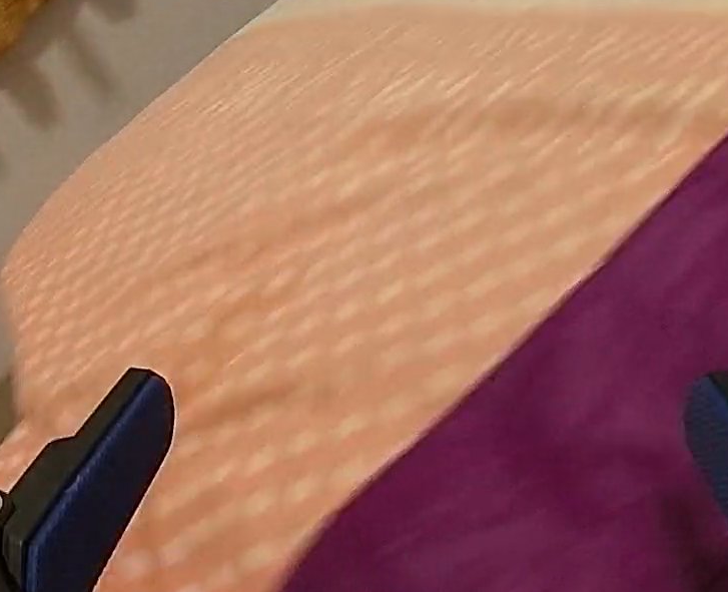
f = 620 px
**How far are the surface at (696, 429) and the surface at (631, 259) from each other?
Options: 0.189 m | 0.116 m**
0.116 m

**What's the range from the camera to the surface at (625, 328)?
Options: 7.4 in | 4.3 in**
7.4 in

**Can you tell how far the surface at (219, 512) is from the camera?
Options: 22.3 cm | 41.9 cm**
22.3 cm

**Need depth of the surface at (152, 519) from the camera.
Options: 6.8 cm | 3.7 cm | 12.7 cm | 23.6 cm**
23.6 cm

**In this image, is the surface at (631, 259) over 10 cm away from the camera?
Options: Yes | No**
Yes

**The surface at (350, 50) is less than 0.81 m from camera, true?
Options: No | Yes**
Yes

